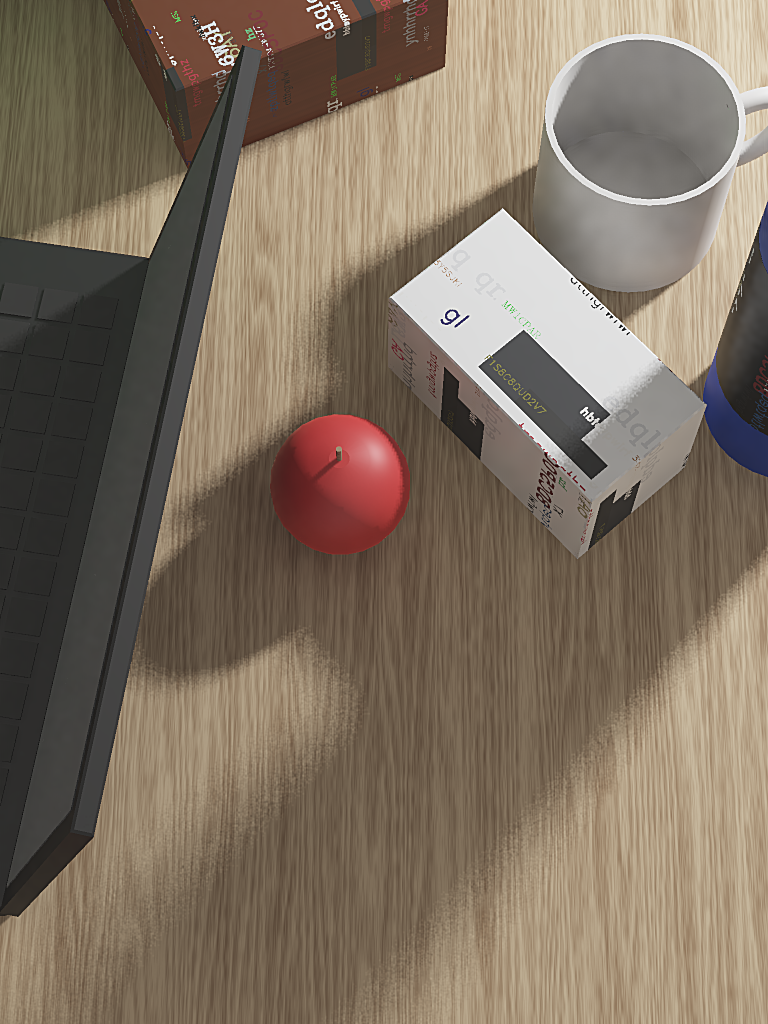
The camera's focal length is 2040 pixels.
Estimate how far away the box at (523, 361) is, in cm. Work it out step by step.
Physical span: about 14.3 cm
Endpoints: (429, 266), (653, 493)
Span in the image = sqrt((653 - 429)^2 + (493 - 266)^2) = 319 px
Depth = focal length * physical span / span in the image = 2040 * 14.3 / 319 = 91.4 cm
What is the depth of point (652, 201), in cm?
89.6
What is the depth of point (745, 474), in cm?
93.4
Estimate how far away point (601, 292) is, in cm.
96.9
